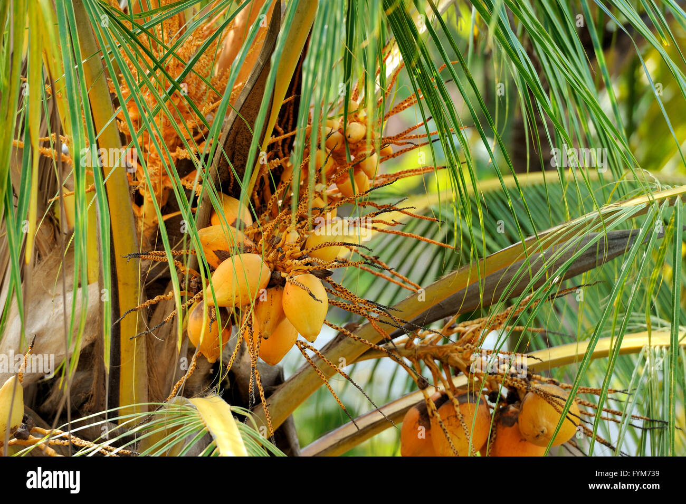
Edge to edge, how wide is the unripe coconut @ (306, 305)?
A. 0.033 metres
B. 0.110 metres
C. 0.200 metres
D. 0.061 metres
B
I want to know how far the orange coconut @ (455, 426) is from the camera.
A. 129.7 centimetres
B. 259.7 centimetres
B
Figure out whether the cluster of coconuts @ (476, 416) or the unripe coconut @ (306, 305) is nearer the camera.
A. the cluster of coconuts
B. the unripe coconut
B
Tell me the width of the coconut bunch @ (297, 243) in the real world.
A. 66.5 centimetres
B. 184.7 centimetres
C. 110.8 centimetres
A
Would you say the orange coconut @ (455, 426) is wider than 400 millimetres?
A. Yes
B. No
B
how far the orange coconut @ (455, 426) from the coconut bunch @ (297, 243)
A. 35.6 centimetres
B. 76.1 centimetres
B
